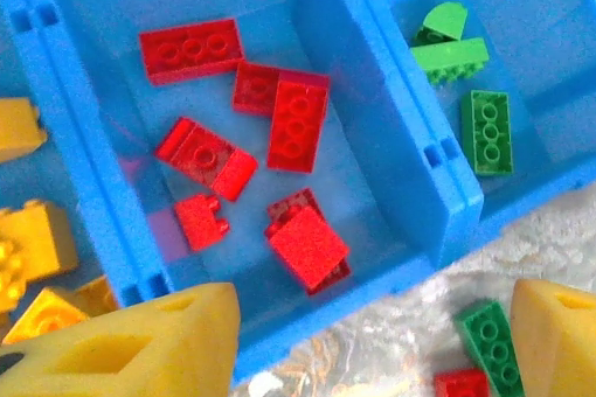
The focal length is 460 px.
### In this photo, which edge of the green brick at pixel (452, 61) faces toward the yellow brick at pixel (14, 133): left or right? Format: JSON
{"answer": "left"}

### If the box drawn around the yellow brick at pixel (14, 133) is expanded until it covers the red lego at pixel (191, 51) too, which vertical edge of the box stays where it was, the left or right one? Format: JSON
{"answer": "left"}

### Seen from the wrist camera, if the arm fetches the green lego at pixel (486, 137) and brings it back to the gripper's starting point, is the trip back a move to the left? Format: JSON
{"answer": "yes"}

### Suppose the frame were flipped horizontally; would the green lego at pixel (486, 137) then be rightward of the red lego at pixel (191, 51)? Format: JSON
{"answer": "no"}

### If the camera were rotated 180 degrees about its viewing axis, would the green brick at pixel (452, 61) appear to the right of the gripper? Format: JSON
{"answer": "no"}

